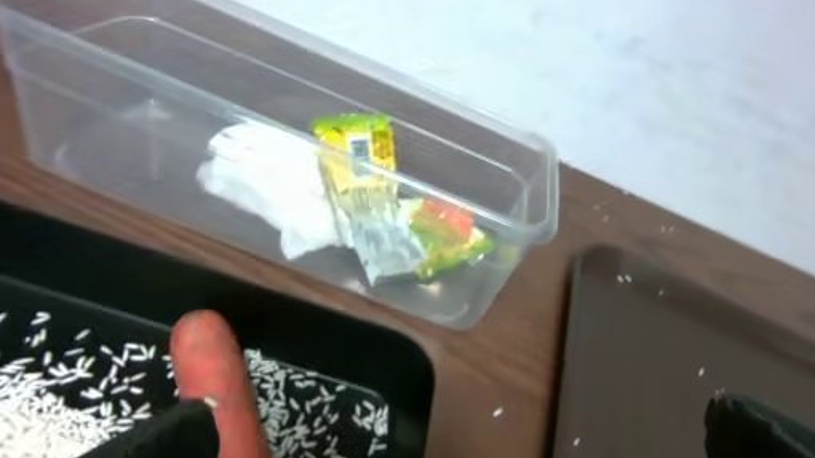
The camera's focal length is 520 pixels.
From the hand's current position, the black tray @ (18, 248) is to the left.
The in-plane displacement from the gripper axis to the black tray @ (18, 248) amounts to 8.3 inches left and 1.5 inches down.
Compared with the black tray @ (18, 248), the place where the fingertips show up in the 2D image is lower.
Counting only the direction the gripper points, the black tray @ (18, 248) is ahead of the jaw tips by 5.7 inches.
